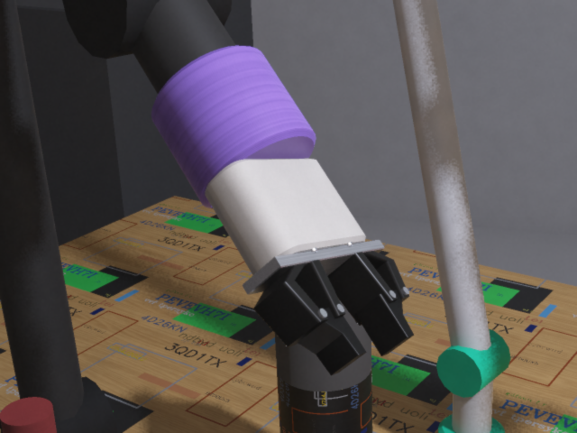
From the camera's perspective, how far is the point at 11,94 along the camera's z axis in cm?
66.4

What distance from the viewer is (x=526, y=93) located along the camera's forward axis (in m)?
3.515

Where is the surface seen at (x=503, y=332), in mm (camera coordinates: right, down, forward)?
(284, 153, 1224)

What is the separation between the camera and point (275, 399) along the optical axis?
3.596ft

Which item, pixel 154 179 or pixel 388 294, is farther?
pixel 154 179

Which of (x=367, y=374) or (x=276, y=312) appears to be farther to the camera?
(x=367, y=374)

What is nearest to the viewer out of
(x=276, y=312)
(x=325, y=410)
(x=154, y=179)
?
(x=276, y=312)

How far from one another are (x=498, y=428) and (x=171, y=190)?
1.141 metres

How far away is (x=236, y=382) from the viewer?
1.134 meters

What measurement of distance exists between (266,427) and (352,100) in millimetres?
2813

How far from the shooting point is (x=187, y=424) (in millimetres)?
1055

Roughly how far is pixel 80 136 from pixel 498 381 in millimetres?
1071

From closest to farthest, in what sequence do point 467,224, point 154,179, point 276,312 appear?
1. point 276,312
2. point 467,224
3. point 154,179

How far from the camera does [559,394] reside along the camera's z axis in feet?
3.540

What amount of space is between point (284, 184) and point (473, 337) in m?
0.502

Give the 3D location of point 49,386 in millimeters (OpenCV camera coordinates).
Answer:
(-189, 134, 732)

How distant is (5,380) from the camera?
1164 mm

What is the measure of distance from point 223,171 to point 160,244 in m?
1.126

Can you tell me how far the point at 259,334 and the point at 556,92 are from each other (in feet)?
8.329

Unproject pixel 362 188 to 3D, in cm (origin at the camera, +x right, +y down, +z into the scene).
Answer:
(31.1, -11.9, 387.2)

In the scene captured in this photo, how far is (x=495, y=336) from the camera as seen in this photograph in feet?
3.077

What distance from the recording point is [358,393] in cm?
83.1

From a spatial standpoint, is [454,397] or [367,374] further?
[454,397]
